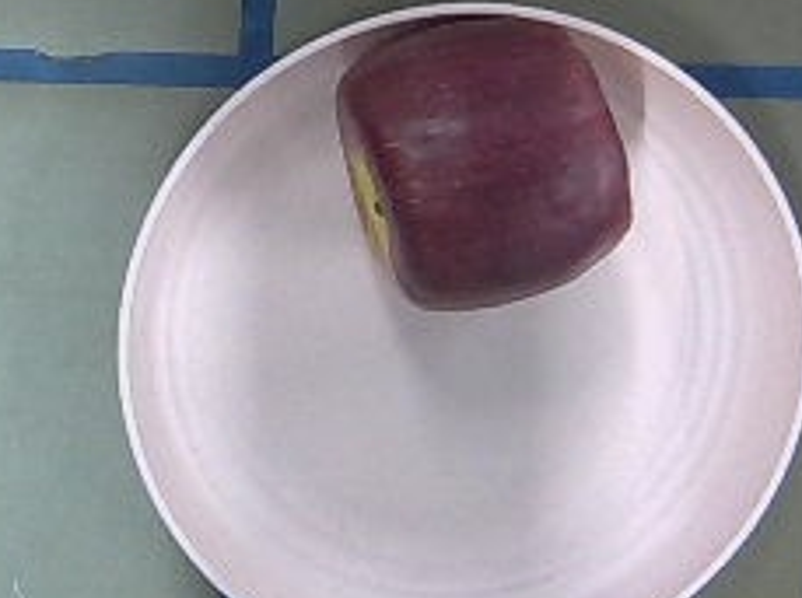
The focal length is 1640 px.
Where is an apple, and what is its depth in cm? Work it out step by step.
Pixel: (481, 141)
Edges: (444, 22), (525, 294)
Size in the image = sqrt((525 - 444)**2 + (294 - 22)**2) = 284 px
Actual size ~ 7.3 cm
Distance = focal length * actual size / size in the image = 1640 * 7.3 / 284 = 42.2 cm
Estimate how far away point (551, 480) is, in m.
0.496
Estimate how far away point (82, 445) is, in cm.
49.7
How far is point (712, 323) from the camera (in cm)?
48.5
